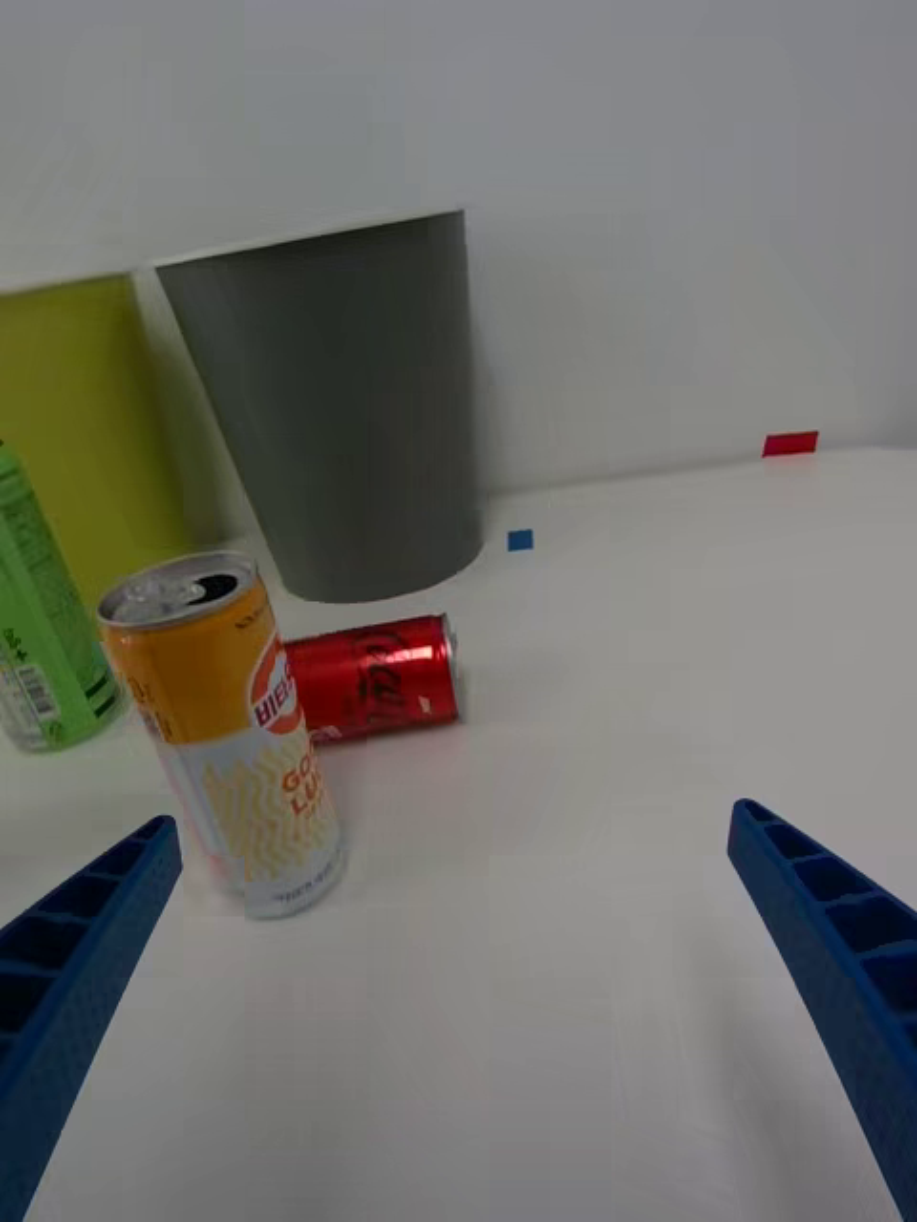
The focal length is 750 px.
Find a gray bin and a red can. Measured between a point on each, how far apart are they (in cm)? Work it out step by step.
Gray bin: pixel (344, 401), depth ≈ 44.6 cm
Red can: pixel (405, 673), depth ≈ 35.3 cm
Offset in the image plane ≈ 16.0 cm
Depth offset = 44.6 - 35.3 = 9.3 cm
Distance = √(offset in the image plane² + depth offset²) = √(16.0² + 9.3²) = 18.5 cm
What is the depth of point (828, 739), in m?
0.33
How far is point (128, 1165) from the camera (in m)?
0.21
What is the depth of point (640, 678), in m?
0.39
